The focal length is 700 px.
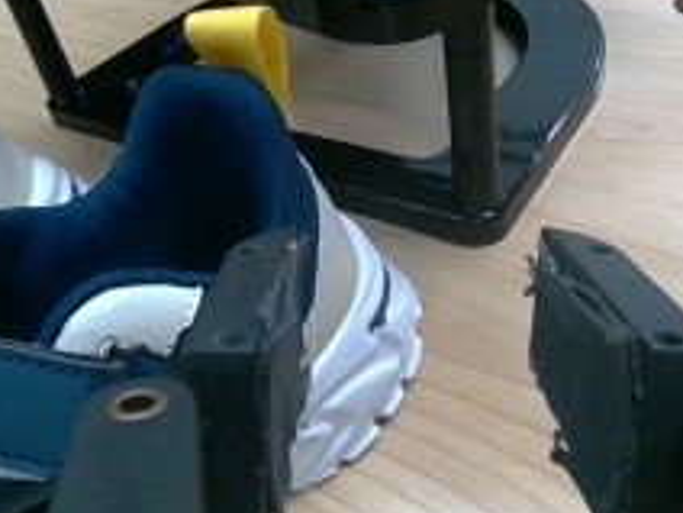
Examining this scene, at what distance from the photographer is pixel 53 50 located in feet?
1.20

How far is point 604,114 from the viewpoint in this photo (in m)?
0.31

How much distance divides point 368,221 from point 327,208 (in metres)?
0.10

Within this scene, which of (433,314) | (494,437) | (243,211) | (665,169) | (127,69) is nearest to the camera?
(243,211)

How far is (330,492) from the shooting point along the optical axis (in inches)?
7.84

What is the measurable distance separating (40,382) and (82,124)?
0.930 feet

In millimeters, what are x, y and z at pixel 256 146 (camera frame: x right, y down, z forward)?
(-20, -26, 166)

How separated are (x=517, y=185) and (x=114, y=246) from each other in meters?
0.15

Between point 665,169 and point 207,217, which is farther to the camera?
point 665,169

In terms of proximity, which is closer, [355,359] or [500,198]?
[355,359]

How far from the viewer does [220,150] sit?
0.575ft

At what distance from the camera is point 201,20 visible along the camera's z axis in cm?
16.9

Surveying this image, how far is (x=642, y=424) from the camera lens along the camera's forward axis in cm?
7.2

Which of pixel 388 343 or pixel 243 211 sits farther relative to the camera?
pixel 388 343

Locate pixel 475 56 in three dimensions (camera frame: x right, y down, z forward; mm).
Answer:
(43, -63, 220)

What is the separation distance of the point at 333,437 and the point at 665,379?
0.13 m

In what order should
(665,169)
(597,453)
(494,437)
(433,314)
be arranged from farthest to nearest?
(665,169) → (433,314) → (494,437) → (597,453)

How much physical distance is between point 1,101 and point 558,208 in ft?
1.10

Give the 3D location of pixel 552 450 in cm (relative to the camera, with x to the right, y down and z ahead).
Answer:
(5.4, 4.9, 17.9)

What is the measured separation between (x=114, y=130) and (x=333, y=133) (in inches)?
4.48

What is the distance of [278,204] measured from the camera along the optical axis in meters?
0.16

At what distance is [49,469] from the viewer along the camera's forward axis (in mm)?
120

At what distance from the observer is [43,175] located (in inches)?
10.55
